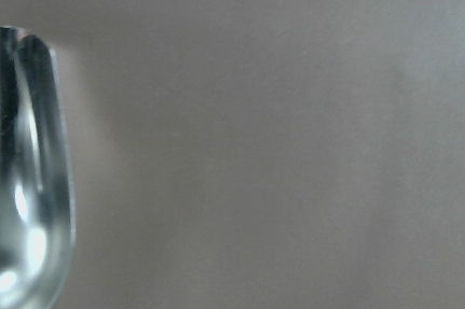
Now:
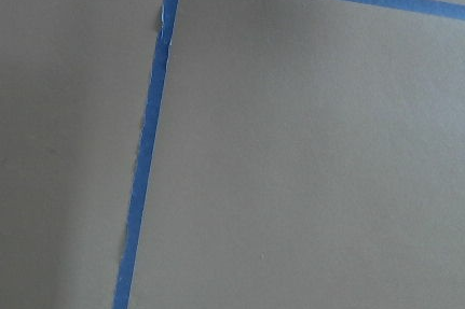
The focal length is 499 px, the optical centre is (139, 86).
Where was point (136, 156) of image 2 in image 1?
out of view
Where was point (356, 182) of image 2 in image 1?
out of view
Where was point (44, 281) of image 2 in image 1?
out of view
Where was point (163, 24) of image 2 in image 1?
out of view
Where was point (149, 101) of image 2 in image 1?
out of view
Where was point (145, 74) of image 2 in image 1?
out of view
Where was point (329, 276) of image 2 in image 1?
out of view
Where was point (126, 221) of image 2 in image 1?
out of view
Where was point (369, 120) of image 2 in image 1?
out of view
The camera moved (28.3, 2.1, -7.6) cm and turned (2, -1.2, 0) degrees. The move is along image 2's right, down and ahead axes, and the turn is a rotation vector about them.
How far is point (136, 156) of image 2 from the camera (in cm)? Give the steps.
Same point in image 1: out of view, so can't triangulate
Estimated depth ~ 33.8 cm
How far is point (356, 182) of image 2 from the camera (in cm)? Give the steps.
Same point in image 1: out of view, so can't triangulate
Estimated depth ~ 34.1 cm
